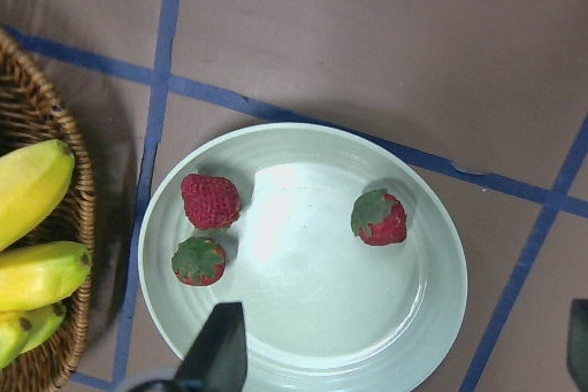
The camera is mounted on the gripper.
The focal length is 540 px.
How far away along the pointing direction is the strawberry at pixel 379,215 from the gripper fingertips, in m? 0.136 m
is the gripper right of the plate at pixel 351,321 Yes
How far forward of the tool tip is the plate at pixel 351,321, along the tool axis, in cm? 16.6 cm
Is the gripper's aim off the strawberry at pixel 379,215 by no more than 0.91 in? Yes
